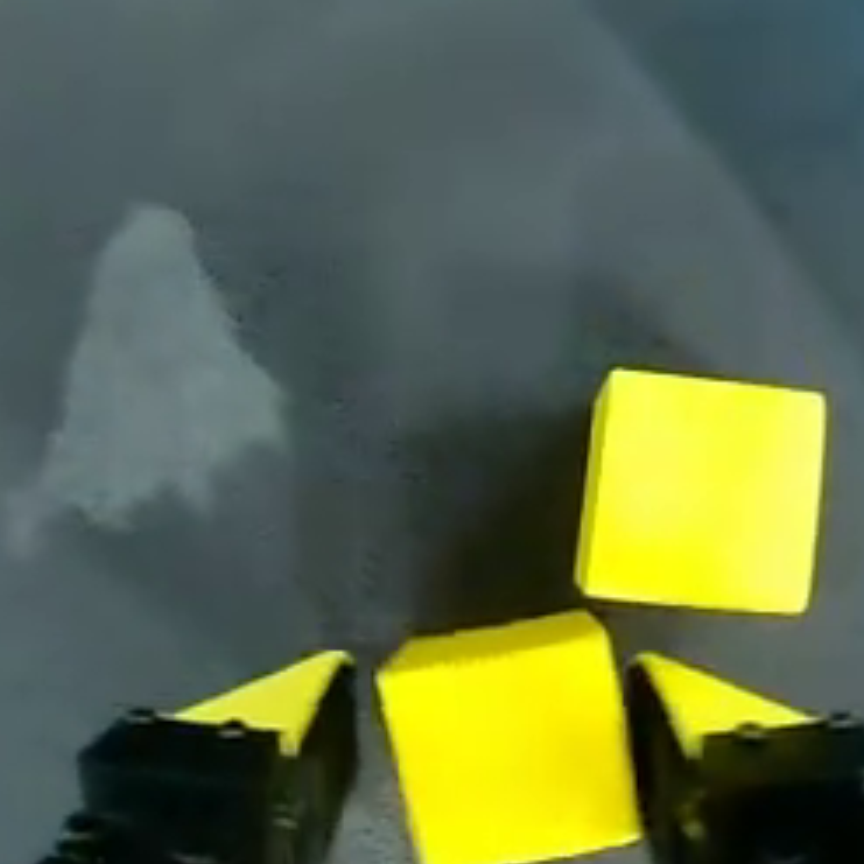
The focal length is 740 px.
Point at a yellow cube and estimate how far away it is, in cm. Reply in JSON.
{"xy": [708, 473], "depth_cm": 9.3}
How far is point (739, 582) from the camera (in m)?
0.090
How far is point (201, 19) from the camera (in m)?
0.148
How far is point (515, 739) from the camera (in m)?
0.091
